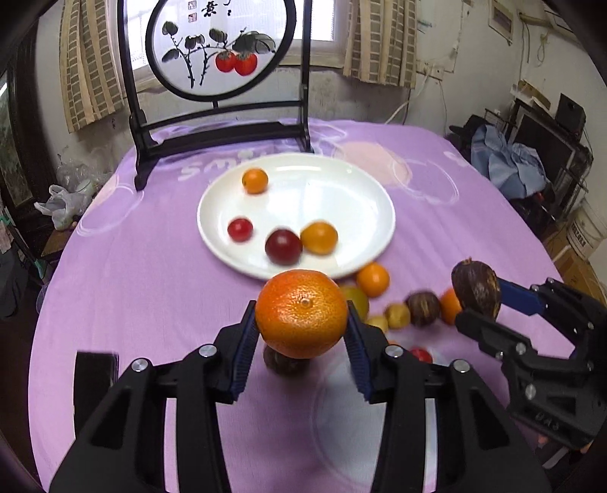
Query: Estimate depth: the surface at (367, 263).
Result: 23 centimetres
Query: Estimate depth: the surface at (252, 294).
Result: 24 centimetres
Query: Estimate depth: the surface at (301, 249).
Result: 24 centimetres
Query: Estimate depth: the surface at (410, 131).
Result: 53 centimetres
